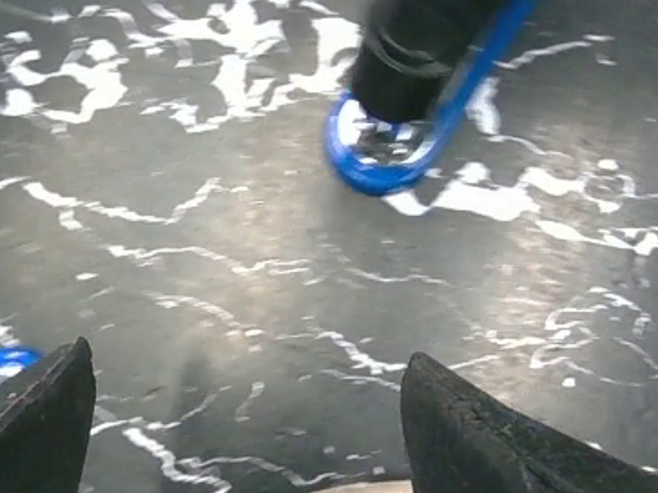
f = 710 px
Operator: Find the distance between the surface at (31,71) and the surface at (481,383). Reply in plain English.
Robot: Around 185 millimetres, point to point.
Operator: Find the distance between the surface at (301,479) and the surface at (339,283). Reply in plain English.
Robot: Around 64 millimetres, point to point.
Operator: Find the distance between the surface at (541,109) and the surface at (60,357). Reply in plain English.
Robot: Around 178 millimetres, point to point.
Operator: Report the depth value at the surface at (31,71). Reply in plain English.
Robot: I'd estimate 241 millimetres.
Operator: is the surface at (60,357) further away than 84 millimetres from cam
Yes or no?
Robot: yes
Operator: The surface at (541,109) — depth? Reply in plain English.
Robot: 245 millimetres or so.
Operator: What's the camera's distance to the surface at (339,283)? Reply in plain English.
Robot: It's 234 millimetres away.
